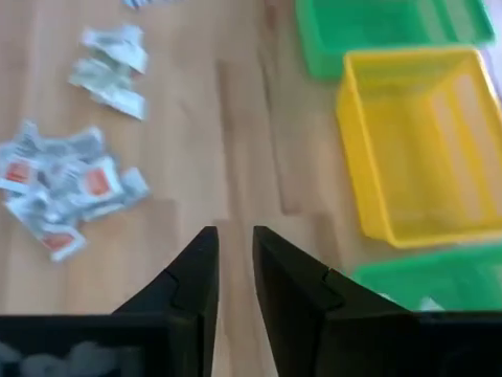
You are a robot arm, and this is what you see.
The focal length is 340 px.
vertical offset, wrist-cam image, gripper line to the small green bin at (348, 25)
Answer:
Up 0.087 m.
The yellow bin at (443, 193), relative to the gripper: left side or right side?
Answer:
Right.
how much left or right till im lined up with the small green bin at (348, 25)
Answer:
Right 0.128 m.
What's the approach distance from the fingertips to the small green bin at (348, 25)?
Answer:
0.282 m.
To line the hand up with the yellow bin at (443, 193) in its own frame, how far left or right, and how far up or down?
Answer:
Right 0.191 m, then down 0.053 m.
